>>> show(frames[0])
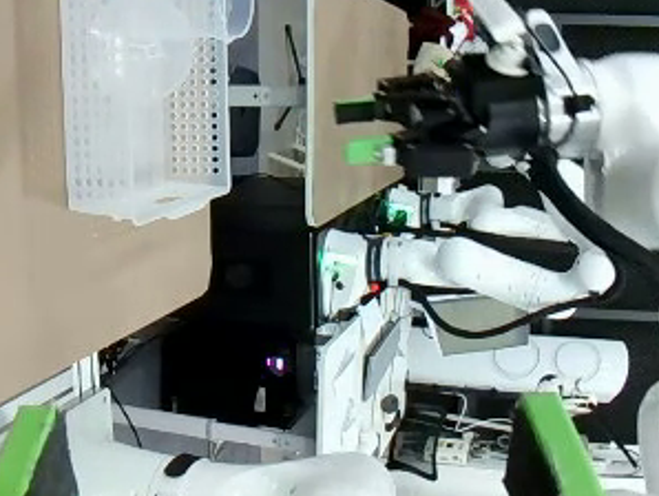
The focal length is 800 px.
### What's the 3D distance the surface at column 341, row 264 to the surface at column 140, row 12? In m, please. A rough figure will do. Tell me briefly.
Approximately 1.2 m.

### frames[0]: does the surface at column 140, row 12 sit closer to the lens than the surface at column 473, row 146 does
No

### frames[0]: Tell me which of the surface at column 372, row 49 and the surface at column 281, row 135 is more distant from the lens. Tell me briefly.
The surface at column 281, row 135 sits farther back.

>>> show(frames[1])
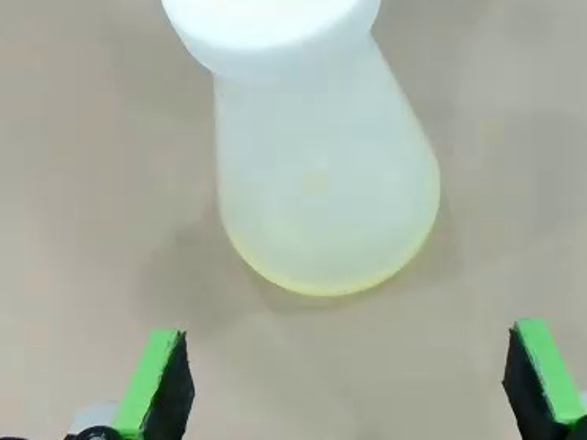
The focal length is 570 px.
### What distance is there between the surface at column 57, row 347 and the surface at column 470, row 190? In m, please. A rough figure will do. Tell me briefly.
My estimate is 0.2 m.

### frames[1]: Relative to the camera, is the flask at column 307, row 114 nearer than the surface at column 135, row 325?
Yes

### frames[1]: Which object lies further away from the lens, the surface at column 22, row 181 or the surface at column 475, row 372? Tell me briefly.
The surface at column 22, row 181, by depth.

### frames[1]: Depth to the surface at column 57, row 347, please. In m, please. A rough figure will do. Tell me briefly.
That's 0.3 m.

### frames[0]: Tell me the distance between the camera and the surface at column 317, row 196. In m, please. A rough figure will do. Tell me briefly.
Roughly 1.9 m from the viewpoint.

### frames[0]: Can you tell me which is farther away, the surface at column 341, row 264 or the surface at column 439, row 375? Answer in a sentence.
The surface at column 439, row 375 is the more distant one.

